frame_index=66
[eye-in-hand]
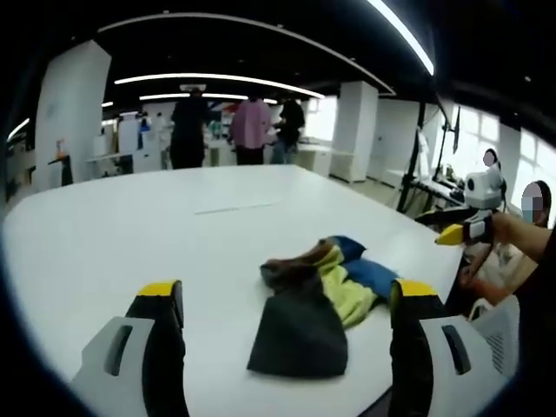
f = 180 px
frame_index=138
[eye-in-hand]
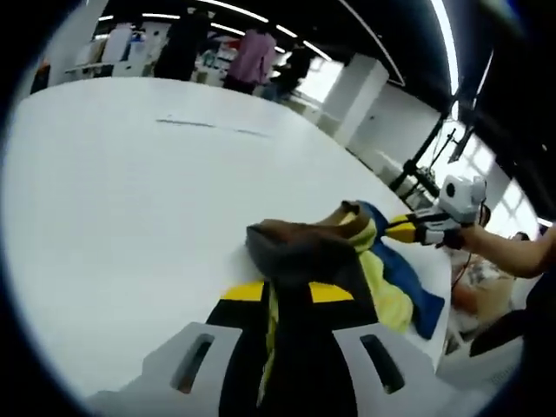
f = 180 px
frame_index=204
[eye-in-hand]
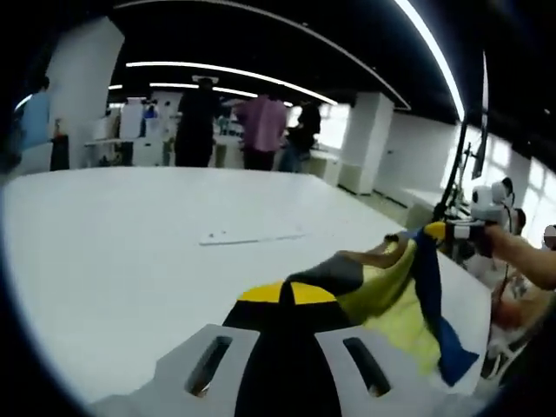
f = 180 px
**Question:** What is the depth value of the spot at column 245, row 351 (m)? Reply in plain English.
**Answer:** Maybe 0.050 m.

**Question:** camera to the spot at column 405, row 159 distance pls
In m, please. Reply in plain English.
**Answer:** About 4.100 m from the camera.

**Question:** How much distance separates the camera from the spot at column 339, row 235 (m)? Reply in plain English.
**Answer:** It's 0.503 m away.

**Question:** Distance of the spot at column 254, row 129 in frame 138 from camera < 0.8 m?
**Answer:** yes

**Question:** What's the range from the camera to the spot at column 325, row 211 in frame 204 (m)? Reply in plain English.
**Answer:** Close to 0.650 m.

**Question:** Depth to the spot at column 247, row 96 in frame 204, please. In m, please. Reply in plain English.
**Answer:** 5.378 m or so.

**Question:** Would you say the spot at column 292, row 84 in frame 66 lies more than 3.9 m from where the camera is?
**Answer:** yes

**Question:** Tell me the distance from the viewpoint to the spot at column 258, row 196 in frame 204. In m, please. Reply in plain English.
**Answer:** Roughly 0.643 m from the viewpoint.

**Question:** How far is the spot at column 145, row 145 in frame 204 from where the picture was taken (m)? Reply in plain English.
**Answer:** Somewhere near 1.546 m.

